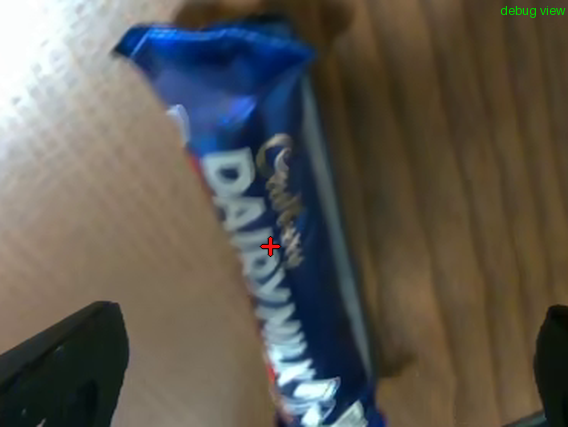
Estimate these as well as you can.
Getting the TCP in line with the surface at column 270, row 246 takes 1.1 cm left and 0.8 cm up.
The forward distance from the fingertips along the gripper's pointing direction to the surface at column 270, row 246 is 1.6 cm.
